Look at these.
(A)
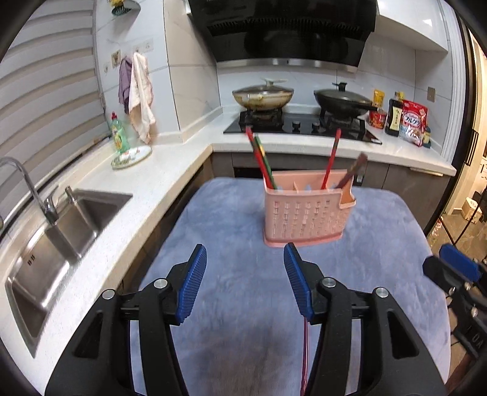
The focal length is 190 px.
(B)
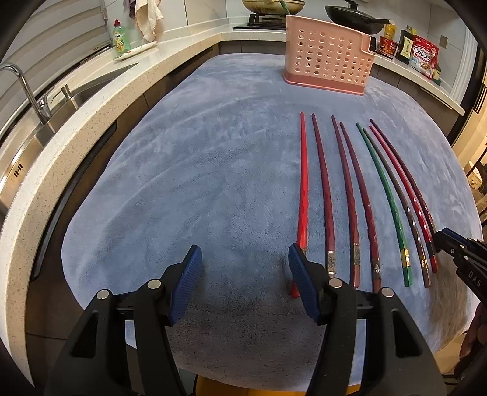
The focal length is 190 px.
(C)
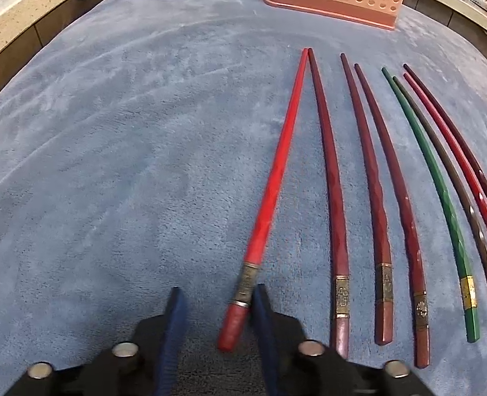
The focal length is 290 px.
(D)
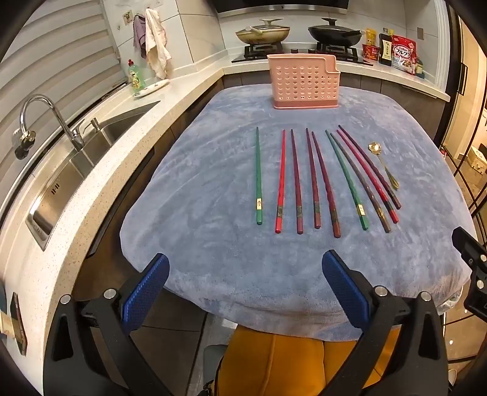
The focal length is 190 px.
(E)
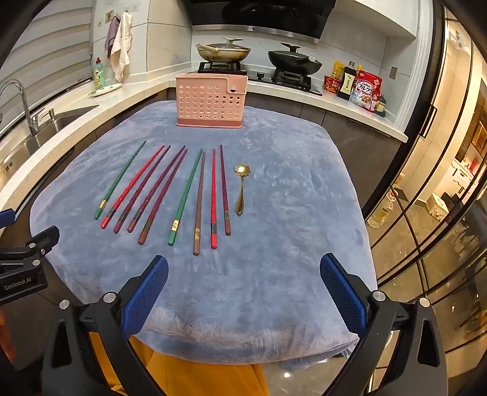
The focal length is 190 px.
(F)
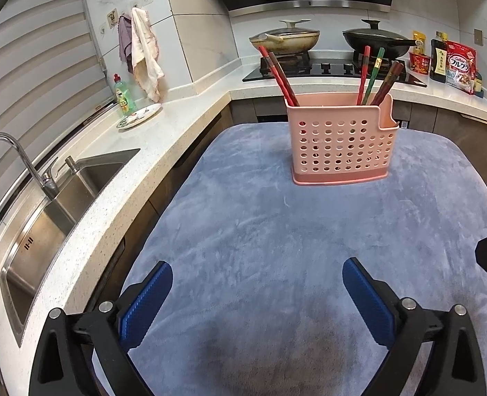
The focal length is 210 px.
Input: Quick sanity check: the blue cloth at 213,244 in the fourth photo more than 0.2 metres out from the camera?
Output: Yes.
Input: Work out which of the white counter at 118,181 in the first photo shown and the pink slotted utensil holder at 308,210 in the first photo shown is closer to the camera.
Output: The pink slotted utensil holder.
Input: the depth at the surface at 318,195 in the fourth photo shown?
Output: 0.264 metres.
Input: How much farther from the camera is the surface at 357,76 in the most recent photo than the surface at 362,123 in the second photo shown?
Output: 0.372 metres.
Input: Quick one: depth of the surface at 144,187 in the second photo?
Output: 0.185 metres.
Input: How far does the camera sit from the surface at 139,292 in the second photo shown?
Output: 0.067 metres.
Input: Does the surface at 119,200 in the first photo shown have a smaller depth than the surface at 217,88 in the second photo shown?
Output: No.
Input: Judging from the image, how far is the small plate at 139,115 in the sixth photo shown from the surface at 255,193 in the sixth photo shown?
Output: 0.672 metres.
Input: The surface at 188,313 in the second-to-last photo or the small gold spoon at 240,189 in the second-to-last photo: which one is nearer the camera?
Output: The surface at 188,313 in the second-to-last photo.
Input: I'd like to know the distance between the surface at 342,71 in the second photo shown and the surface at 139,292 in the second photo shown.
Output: 0.428 metres.
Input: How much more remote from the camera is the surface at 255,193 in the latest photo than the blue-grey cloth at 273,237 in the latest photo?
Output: 0.071 metres.
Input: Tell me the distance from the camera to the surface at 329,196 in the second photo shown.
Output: 0.173 metres.
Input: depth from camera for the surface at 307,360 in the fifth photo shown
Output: 0.172 metres.
